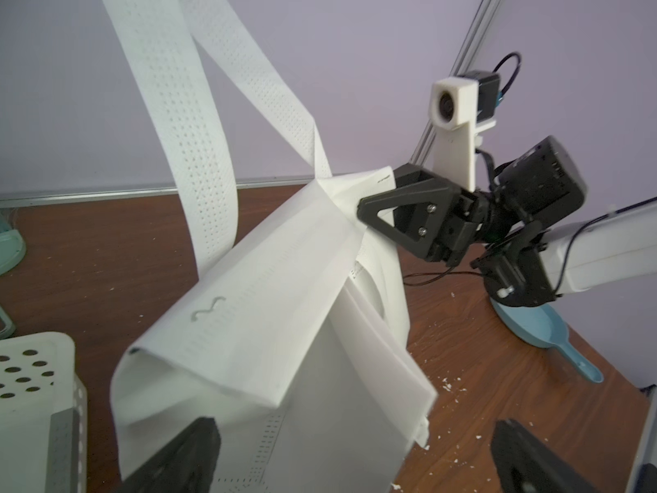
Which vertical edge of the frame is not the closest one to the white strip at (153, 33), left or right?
Right
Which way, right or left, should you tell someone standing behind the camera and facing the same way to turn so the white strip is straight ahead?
Left
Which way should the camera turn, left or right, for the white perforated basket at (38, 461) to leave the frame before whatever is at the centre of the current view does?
Right
